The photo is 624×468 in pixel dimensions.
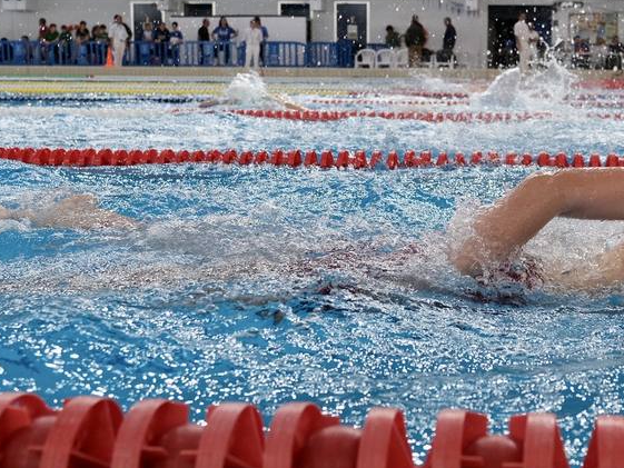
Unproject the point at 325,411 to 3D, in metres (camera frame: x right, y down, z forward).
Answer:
(0.03, 0.38, 2.10)

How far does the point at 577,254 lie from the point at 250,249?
1121 mm

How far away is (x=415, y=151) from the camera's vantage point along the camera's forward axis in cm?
610

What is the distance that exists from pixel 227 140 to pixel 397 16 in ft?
56.9

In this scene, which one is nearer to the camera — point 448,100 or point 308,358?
point 308,358

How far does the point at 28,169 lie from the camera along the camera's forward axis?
226 inches

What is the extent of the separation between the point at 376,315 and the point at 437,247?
1.27 ft

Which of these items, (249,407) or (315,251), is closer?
(249,407)

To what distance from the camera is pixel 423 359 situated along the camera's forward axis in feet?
7.69

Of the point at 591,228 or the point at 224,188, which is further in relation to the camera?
the point at 224,188

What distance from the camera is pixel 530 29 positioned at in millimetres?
22643

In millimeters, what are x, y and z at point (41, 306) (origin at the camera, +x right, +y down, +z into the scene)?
(-740, 199, 2861)

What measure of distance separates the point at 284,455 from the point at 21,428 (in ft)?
1.40

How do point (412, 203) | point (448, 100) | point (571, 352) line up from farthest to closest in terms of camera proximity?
point (448, 100) → point (412, 203) → point (571, 352)

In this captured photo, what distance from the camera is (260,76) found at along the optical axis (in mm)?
18565

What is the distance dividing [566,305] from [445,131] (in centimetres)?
502

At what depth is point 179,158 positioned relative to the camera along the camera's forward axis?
5.86 m

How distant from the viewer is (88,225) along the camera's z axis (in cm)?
389

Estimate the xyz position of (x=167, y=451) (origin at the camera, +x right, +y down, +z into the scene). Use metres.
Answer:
(-0.20, 0.32, 1.47)

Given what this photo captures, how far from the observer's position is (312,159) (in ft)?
18.7

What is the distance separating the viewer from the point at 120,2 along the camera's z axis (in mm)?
24987

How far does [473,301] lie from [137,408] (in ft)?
4.67

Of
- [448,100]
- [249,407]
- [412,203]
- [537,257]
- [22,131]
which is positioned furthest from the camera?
[448,100]
